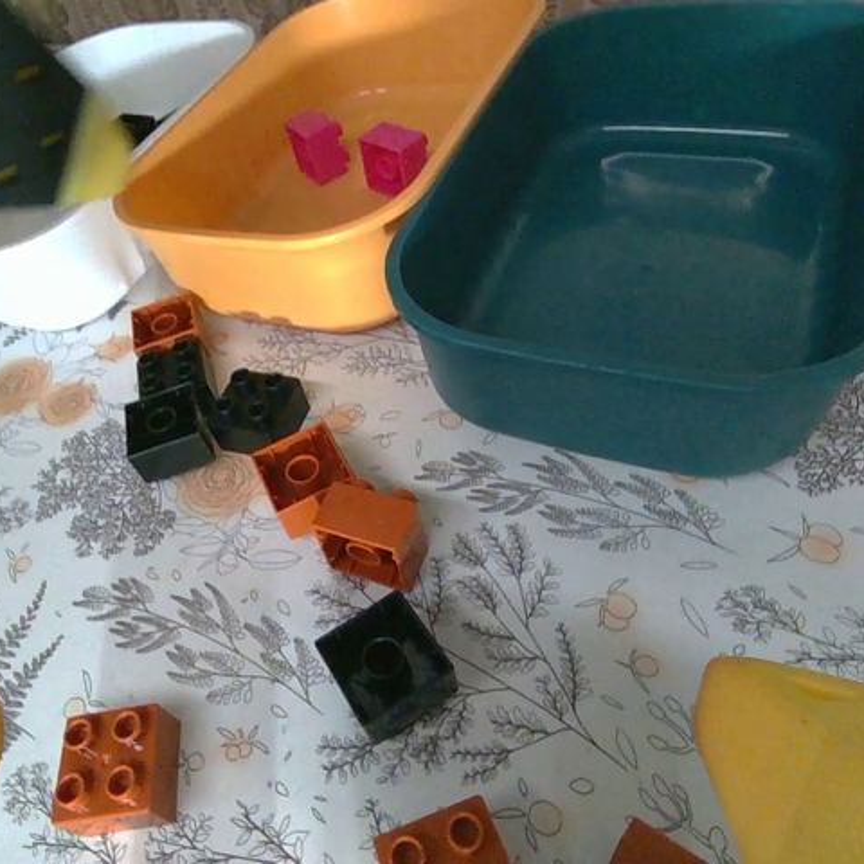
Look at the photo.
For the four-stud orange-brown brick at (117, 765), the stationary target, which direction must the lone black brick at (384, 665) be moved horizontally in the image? left
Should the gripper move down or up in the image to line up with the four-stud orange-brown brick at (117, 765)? down
